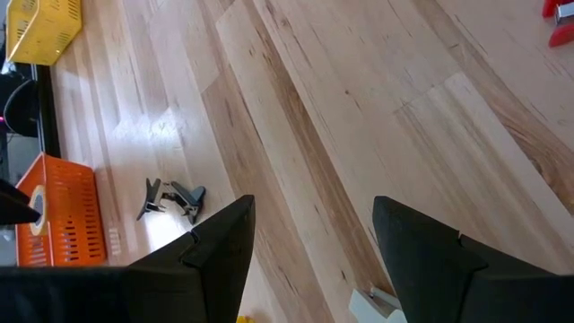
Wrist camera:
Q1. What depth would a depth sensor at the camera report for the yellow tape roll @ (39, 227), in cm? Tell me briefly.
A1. Around 34.5 centimeters.

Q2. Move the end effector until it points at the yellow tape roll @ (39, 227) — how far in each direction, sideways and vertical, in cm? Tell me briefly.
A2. 31.1 centimeters to the left and 13.3 centimeters down.

